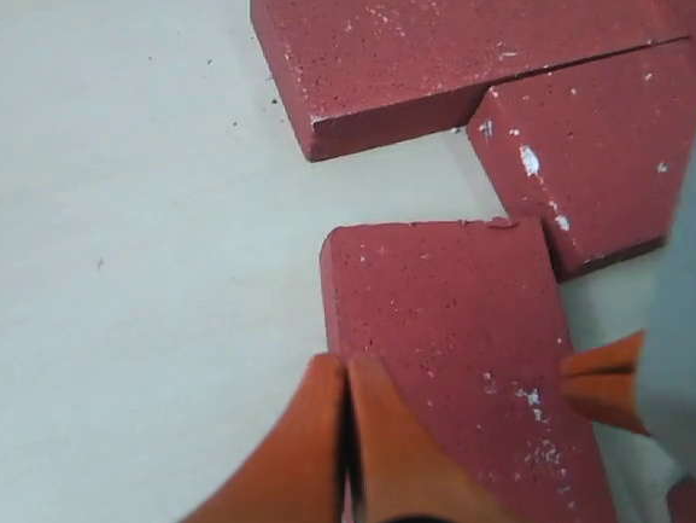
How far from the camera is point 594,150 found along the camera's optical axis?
0.351 m

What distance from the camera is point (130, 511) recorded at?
0.961ft

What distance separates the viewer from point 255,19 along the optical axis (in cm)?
38.7

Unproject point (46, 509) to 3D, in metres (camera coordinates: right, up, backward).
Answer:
(-0.144, -0.118, -0.288)

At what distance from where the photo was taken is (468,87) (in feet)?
1.158

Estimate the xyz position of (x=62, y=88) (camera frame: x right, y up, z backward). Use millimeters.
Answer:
(-176, 106, -364)

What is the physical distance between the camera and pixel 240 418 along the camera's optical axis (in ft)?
1.033

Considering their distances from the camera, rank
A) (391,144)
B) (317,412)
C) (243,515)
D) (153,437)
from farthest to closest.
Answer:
(391,144)
(153,437)
(317,412)
(243,515)

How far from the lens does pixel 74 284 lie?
324mm

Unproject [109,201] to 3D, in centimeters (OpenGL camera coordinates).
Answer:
(-13.9, 3.5, -34.3)

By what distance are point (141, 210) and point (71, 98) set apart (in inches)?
3.46

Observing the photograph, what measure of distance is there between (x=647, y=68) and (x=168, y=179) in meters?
0.310

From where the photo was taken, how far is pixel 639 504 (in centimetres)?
33.2

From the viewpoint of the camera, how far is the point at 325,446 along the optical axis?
8.3 cm

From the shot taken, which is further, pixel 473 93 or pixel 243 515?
pixel 473 93

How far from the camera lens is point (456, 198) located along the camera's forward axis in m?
0.380

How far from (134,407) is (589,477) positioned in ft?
0.730

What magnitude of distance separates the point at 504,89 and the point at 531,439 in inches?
7.93

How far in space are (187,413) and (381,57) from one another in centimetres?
22.7

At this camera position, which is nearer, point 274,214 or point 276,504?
point 276,504

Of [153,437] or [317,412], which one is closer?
[317,412]

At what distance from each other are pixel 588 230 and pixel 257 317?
189mm

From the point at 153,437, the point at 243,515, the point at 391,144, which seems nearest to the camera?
the point at 243,515
